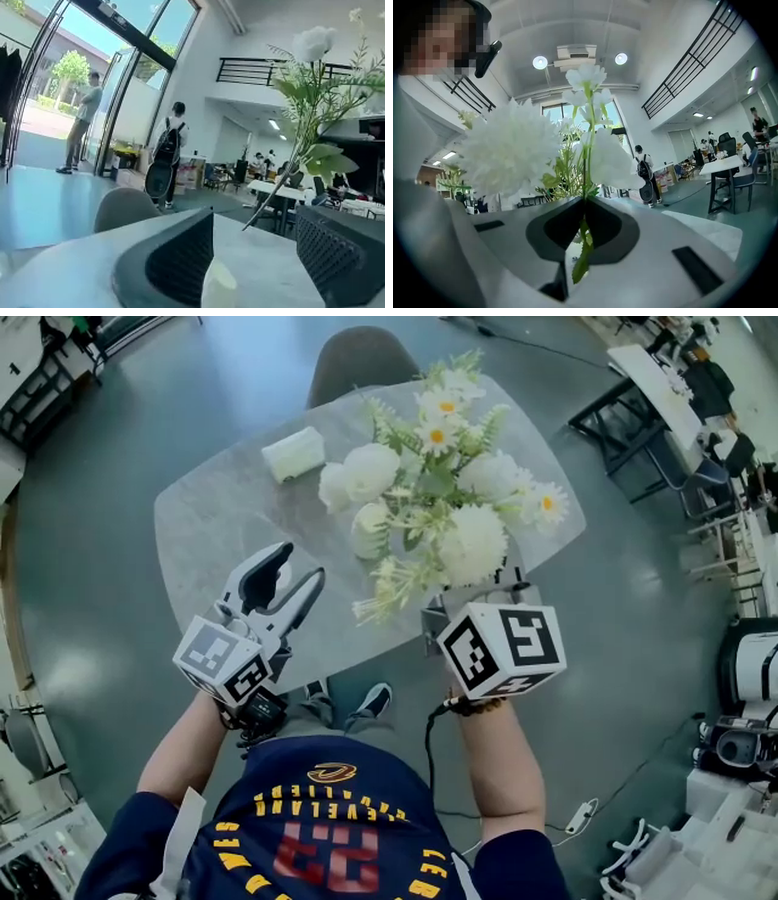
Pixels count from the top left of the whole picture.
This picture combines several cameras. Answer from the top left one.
How much more distant from the viewpoint is the spot at pixel (250, 69) than the spot at pixel (277, 212)?
(a) 2.70m
(b) 5.50m
(c) 1.33m
(c) 1.33m
How far into the scene is the spot at pixel (174, 209), counting from the camera?
(a) 1.63m
(b) 2.89m
(b) 2.89m
I'm trying to tell which is farther from the camera, the spot at pixel (233, 273) or the spot at pixel (276, 26).
(a) the spot at pixel (233, 273)
(b) the spot at pixel (276, 26)
(b) the spot at pixel (276, 26)
In three-dimensional space, how far apart are the spot at pixel (250, 69) and the spot at pixel (307, 5)?
(a) 1.88m
(b) 1.27m
(c) 2.79m
(c) 2.79m
Work out how far the spot at pixel (307, 5) is from the camera's viewpoint.
(a) 1.53m
(b) 1.09m
(c) 3.02m
(d) 2.15m
(c) 3.02m
